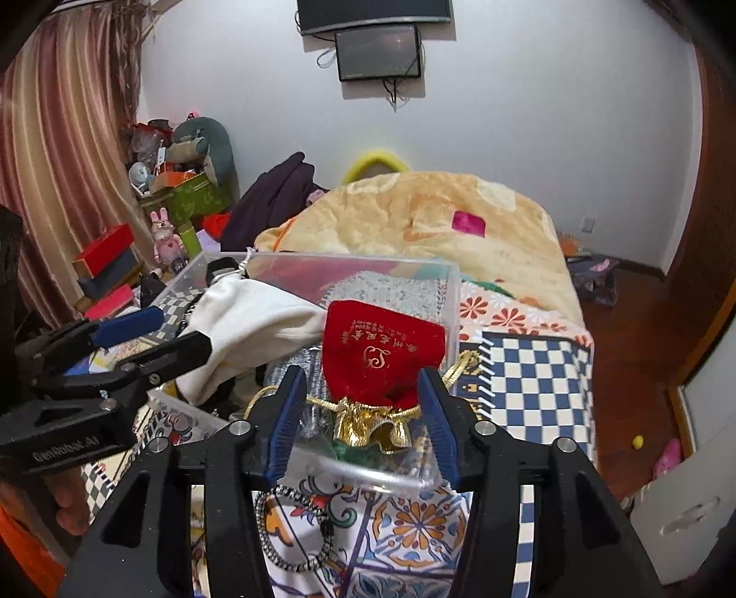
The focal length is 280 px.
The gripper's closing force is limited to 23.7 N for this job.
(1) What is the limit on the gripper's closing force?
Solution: The closing force is limited to 23.7 N.
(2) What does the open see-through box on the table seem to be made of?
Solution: It seems to be made of clear plastic.
(3) If you stretched a string from the white drawstring pouch @ [249, 327] straight to the spot at [231, 226], how long would it be? Measure in inches. Use a full sentence.
Solution: A straight line from the white drawstring pouch @ [249, 327] to the spot at [231, 226] would be 30.9 inches long.
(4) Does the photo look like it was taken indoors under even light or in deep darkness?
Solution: Indoors under fairly even light
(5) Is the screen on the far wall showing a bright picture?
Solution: No, it's dark
